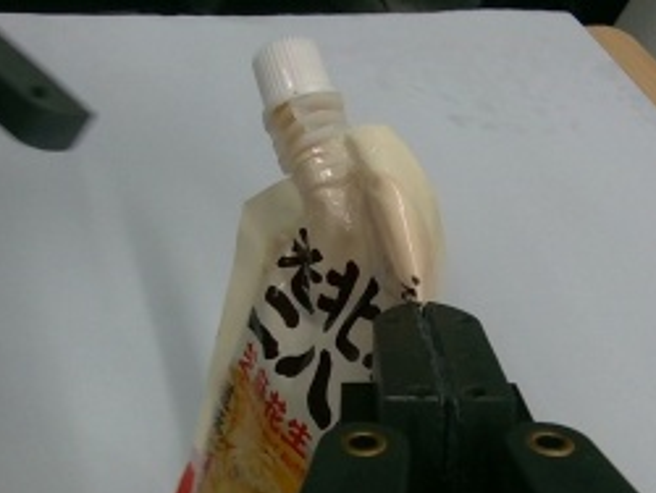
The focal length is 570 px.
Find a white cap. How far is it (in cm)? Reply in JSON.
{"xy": [289, 69], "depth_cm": 10.8}
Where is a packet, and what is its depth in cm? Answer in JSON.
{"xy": [339, 232], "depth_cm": 10.9}
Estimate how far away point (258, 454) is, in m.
0.141
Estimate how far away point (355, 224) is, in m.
0.107
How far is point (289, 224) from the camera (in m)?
0.124
